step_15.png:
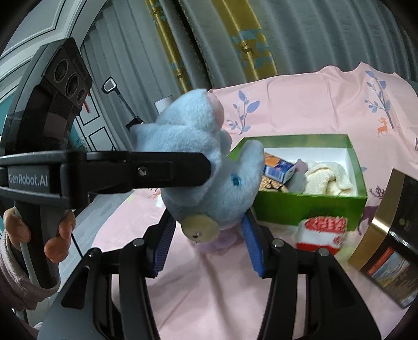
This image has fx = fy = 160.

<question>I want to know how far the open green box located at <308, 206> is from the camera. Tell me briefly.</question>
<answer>Roughly 182 mm from the viewpoint.</answer>
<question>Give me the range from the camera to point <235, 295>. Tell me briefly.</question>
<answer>158 mm, roughly.</answer>
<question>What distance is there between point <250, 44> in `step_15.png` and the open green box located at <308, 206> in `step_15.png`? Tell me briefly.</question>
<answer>About 1005 mm.</answer>
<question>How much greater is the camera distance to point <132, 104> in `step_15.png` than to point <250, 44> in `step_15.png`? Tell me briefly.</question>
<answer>Something like 823 mm.</answer>
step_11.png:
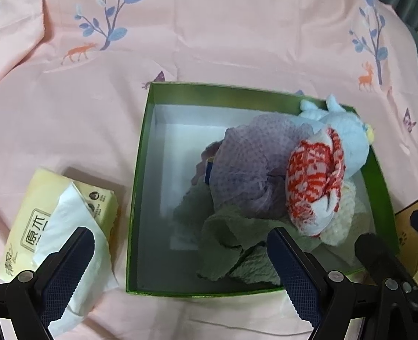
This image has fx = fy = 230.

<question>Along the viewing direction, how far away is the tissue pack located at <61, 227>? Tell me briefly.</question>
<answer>Maybe 148 mm.</answer>
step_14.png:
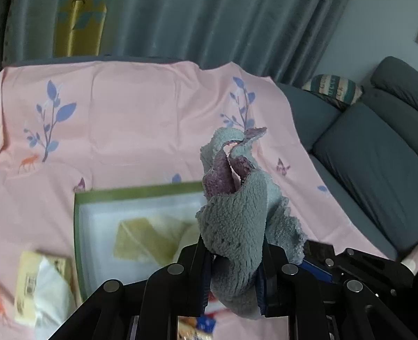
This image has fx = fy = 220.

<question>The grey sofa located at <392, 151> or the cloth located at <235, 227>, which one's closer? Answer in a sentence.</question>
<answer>The cloth is in front.</answer>
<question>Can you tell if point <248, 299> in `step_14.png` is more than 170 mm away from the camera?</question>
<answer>no</answer>
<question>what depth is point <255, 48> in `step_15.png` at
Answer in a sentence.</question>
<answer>I'd say 754 mm.</answer>
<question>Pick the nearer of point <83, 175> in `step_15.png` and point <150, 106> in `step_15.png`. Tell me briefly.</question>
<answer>Looks like point <83, 175> in `step_15.png`.</answer>
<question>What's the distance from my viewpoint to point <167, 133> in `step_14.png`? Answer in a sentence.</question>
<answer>I'd say 588 mm.</answer>
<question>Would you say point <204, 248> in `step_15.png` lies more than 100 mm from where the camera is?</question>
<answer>yes</answer>
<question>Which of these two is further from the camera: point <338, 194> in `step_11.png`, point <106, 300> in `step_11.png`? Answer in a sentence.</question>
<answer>It would be point <106, 300> in `step_11.png`.</answer>
